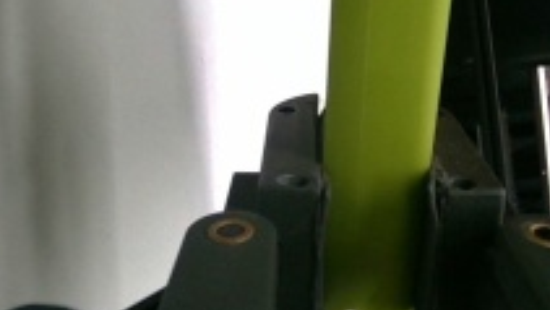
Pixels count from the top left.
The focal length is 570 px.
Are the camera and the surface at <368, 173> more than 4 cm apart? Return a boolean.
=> True
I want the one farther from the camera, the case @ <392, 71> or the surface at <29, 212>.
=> surface at <29, 212>
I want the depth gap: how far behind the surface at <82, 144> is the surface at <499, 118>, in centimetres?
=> 85.7
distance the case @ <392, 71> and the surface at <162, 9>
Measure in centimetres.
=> 12.8
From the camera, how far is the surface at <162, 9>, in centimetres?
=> 18.6
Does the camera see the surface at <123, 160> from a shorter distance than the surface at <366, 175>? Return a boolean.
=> False
